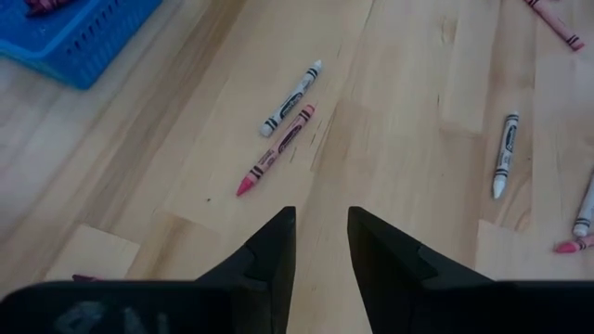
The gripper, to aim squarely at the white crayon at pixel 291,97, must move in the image up.
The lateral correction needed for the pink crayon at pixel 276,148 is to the left.
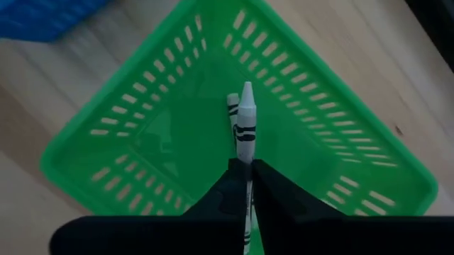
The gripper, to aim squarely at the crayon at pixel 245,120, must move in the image up.
